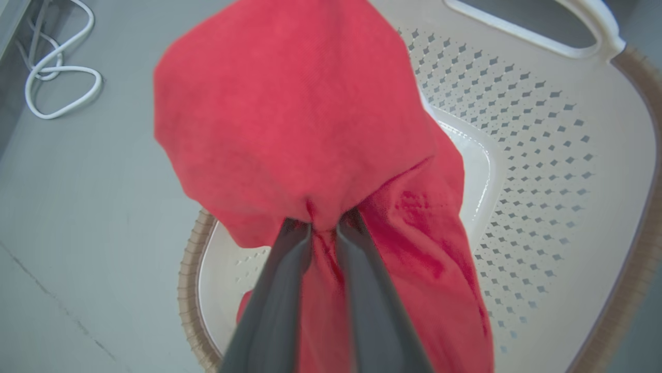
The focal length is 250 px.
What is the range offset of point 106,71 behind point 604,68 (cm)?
23.7
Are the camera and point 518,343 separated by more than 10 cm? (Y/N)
Y
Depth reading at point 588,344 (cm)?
12.2
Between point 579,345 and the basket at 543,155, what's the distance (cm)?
14.9
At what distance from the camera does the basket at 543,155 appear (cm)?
21.3
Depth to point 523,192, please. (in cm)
22.7
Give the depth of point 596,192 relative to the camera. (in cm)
15.8
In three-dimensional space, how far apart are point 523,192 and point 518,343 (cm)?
12.8
